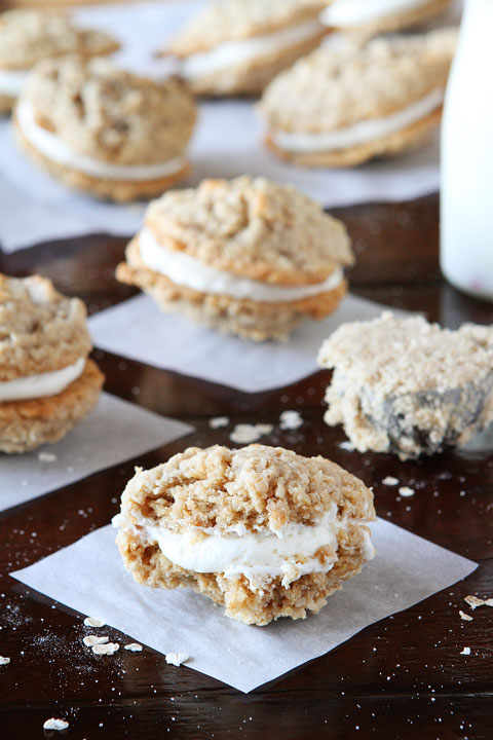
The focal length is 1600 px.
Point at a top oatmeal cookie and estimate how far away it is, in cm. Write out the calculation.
Position in the image: (244, 489)
Edges: (123, 493), (370, 491)
Span in pixels = sqrt((370 - 123)^2 + (493 - 491)^2) = 247 px
Actual span ≈ 6.8 cm
Depth = focal length * actual span / span in pixels = 1600 * 6.8 / 247 = 44.0 cm
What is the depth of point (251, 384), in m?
0.588
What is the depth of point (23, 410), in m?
0.515
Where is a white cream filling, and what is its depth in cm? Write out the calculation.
Position in the image: (251, 549)
Edges: (113, 524), (374, 553)
Span in pixels = sqrt((374 - 113)^2 + (553 - 524)^2) = 263 px
Actual span ≈ 7.1 cm
Depth = focal length * actual span / span in pixels = 1600 * 7.1 / 263 = 43.2 cm
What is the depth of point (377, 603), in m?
0.452
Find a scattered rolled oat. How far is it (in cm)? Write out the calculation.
Position in the image: (250, 433)
Edges: (229, 437), (273, 428)
Span in pixels = sqrt((273 - 229)^2 + (437 - 428)^2) = 45 px
Actual span ≈ 1.6 cm
Depth = focal length * actual span / span in pixels = 1600 * 1.6 / 45 = 56.9 cm
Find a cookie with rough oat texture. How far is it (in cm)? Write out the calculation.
Position in the image: (247, 528)
Edges: (113, 520), (368, 537)
Span in pixels = sqrt((368 - 113)^2 + (537 - 520)^2) = 256 px
Actual span ≈ 7.0 cm
Depth = focal length * actual span / span in pixels = 1600 * 7.0 / 256 = 43.8 cm
